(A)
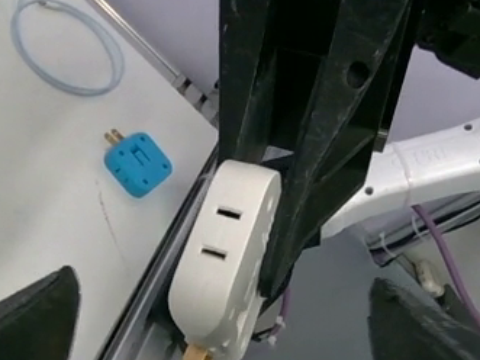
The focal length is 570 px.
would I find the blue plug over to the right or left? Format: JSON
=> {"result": "left"}
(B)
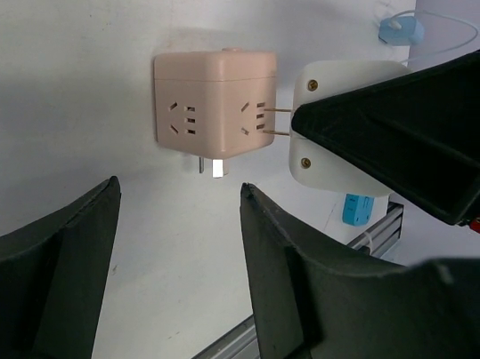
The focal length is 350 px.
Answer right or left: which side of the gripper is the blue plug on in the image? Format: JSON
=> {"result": "right"}
